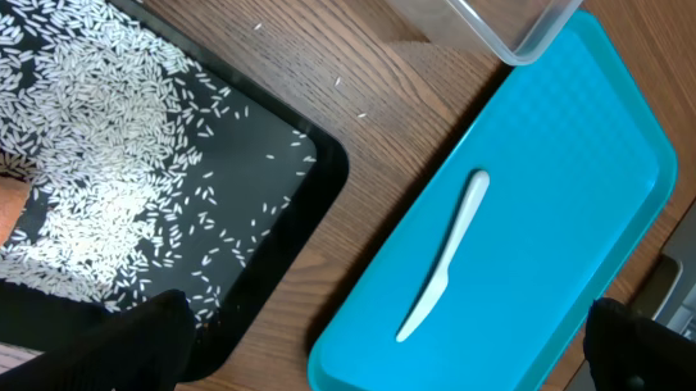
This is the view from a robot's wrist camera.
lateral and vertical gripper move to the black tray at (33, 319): 0.202 m to the left, then 0.110 m down
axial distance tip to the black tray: 0.101 m
